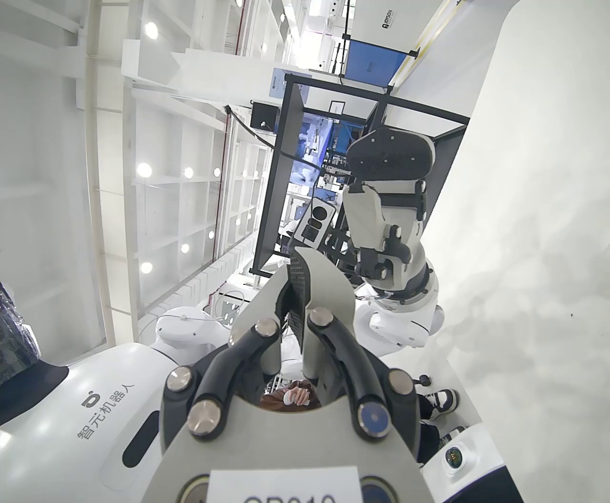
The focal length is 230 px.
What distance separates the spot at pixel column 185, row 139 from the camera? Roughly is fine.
348 cm.
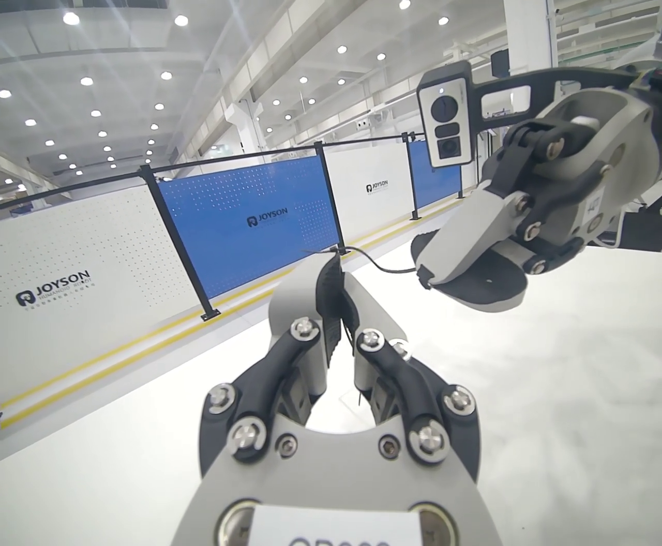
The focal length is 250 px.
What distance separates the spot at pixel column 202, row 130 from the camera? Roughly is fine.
588 cm.
